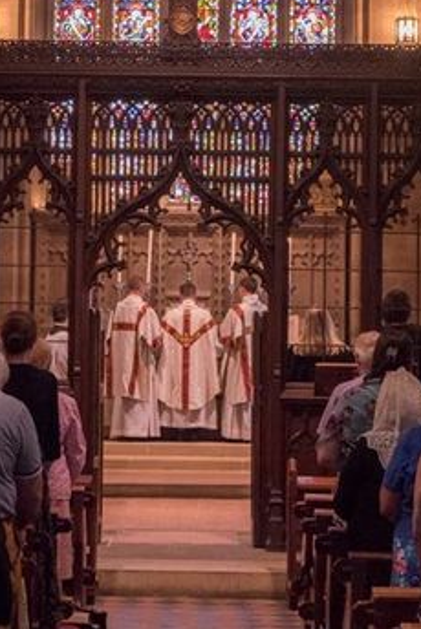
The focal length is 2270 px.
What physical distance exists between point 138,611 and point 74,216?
396 cm

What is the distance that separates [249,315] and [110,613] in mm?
9678

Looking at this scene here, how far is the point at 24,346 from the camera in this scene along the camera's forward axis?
366 inches

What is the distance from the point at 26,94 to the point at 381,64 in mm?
2656

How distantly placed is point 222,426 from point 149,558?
748 cm

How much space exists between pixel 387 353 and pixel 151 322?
14052 mm

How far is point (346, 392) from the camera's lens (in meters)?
10.5

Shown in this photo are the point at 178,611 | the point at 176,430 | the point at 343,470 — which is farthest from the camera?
the point at 176,430

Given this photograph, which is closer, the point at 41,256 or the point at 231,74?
the point at 231,74

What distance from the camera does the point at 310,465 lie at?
1580cm

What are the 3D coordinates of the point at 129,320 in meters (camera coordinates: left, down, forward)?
(0.81, 0.06, 22.71)

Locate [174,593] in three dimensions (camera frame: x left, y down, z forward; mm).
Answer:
(229, 1787, 14688)

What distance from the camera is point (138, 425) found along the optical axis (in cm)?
2274

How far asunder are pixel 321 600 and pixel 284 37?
15.9 meters

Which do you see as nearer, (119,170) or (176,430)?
(119,170)

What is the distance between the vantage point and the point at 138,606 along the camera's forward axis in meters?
14.1

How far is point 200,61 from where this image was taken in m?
16.9

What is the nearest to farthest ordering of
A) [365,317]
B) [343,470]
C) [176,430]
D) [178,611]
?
[343,470]
[178,611]
[365,317]
[176,430]

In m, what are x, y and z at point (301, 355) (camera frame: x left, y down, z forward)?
(-0.69, 0.31, 17.35)

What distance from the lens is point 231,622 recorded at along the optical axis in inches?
529

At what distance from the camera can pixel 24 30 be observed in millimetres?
25311

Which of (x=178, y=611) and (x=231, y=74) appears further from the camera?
(x=231, y=74)

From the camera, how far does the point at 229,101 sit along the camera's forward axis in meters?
17.0
